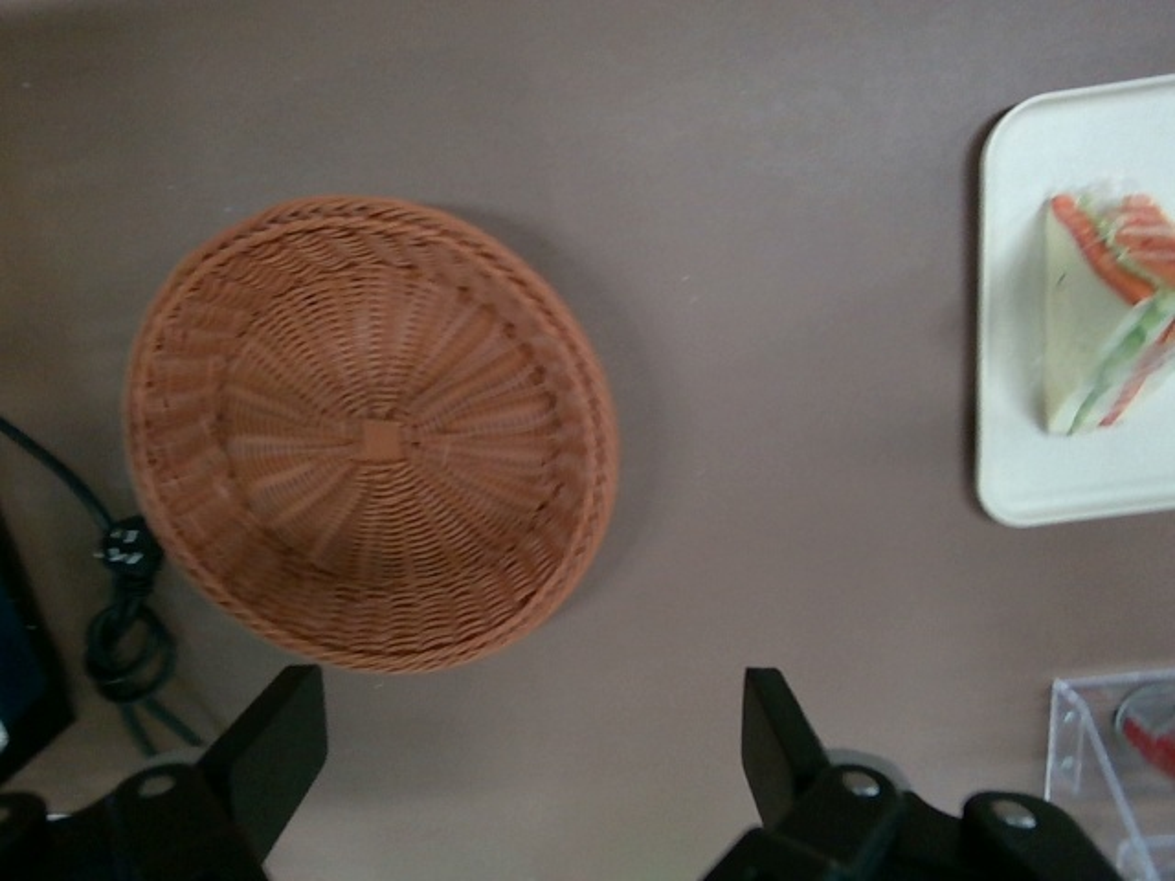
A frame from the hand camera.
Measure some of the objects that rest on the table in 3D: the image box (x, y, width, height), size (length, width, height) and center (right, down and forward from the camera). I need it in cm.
1. brown wicker basket: [127, 198, 490, 474]; [28.5, 28.2, 5.8]; [-12.8, 0.3, 44.9] cm

